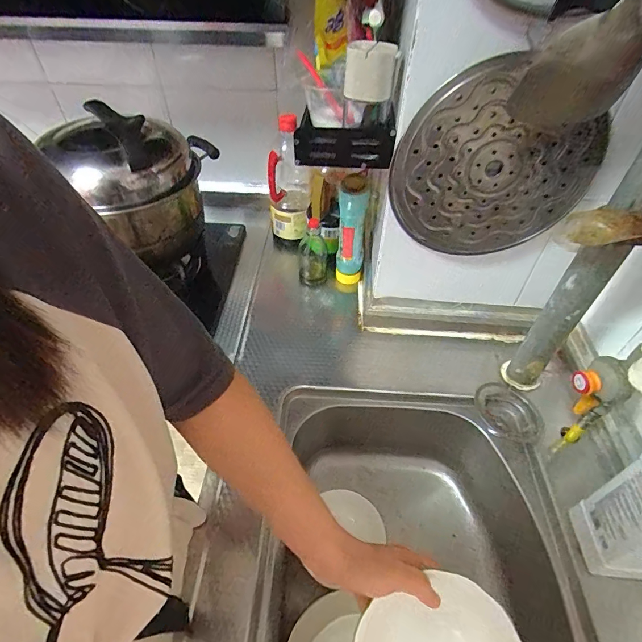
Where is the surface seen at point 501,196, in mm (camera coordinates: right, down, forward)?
(251, -172, 541)

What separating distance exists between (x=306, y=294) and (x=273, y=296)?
141 millimetres

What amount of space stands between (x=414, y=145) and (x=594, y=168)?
0.251m

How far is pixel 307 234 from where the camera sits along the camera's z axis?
75.8 cm

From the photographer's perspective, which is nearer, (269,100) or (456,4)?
(456,4)

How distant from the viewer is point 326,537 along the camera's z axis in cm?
36.6

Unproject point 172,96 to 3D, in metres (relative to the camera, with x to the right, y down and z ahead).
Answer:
(-0.307, -0.465, 0.810)

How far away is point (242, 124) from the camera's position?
2.689 feet

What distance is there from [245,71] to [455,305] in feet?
2.044

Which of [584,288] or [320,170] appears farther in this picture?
[320,170]

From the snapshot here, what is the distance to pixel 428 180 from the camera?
1.751ft

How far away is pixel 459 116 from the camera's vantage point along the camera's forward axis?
0.473 m

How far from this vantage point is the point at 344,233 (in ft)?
2.433

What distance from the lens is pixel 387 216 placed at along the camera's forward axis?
0.594 metres

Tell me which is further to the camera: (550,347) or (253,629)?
(550,347)

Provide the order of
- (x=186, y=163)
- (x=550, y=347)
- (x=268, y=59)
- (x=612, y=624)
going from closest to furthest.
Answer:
(x=612, y=624)
(x=550, y=347)
(x=186, y=163)
(x=268, y=59)

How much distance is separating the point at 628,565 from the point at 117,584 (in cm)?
52.6

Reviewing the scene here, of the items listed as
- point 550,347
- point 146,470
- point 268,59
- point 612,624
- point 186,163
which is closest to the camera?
point 146,470

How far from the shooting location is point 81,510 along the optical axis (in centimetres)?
26.3

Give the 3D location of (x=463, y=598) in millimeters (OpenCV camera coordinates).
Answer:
(134, 261, 368)

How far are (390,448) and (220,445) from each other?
44.9 cm

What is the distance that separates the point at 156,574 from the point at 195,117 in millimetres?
818

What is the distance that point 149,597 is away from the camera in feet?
1.015
